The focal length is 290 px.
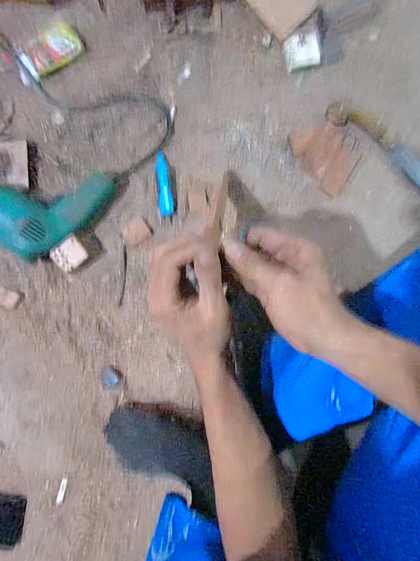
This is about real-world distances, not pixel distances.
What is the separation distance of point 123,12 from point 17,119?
0.26 metres

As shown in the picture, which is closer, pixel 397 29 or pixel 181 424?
pixel 181 424

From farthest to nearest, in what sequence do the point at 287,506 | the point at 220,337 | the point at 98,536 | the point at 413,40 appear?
the point at 413,40 → the point at 98,536 → the point at 287,506 → the point at 220,337

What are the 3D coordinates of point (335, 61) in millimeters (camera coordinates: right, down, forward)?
(218, -379, 511)

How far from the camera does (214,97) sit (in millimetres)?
502

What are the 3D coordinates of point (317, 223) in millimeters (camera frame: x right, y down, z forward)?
(180, -95, 491)

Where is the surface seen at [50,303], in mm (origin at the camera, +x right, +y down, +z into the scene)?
(-261, 38, 482)

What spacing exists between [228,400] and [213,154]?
15.21 inches

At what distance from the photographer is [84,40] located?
50.0cm

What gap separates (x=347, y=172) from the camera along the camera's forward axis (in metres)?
0.48

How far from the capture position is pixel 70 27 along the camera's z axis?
0.50 meters

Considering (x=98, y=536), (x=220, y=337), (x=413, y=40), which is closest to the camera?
(x=220, y=337)

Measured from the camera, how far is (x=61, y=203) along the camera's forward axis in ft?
1.54

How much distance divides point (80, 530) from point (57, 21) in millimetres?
837

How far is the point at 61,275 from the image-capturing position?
481mm

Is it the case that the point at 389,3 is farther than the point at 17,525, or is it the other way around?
the point at 389,3

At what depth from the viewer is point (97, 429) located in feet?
1.56

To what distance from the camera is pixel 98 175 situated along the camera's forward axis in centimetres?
48.8

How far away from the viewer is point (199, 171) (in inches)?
19.42

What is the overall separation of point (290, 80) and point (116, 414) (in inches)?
24.64

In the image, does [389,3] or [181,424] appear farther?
[389,3]

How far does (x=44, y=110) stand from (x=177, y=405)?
0.54 meters

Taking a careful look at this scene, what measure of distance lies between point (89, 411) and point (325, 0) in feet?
2.63
